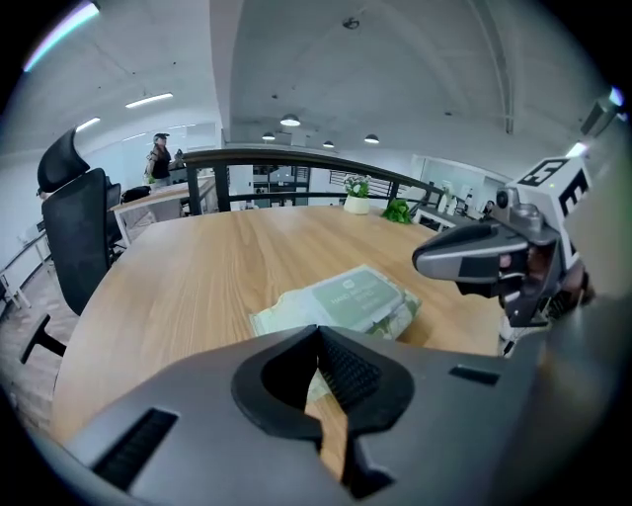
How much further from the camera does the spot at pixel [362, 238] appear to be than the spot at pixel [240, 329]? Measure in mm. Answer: 275 mm.
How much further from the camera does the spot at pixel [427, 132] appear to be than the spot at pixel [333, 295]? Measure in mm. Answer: 3304 mm.
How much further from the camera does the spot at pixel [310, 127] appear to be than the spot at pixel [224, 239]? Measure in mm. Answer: 4433 mm.
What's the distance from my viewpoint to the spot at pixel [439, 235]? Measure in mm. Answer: It's 145 mm away.
